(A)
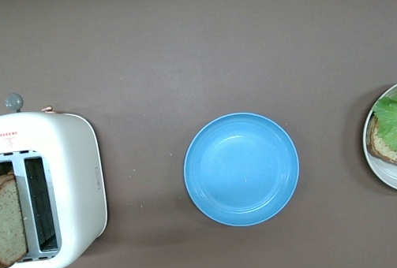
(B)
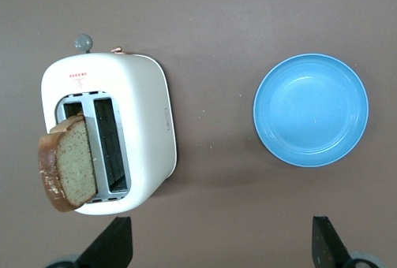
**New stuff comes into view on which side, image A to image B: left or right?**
left

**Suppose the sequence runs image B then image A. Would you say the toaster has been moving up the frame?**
no

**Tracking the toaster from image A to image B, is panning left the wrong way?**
yes

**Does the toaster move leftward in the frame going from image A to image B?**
no

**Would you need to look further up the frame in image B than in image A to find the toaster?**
yes

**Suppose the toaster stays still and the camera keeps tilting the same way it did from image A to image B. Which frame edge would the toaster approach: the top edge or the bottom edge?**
the top edge

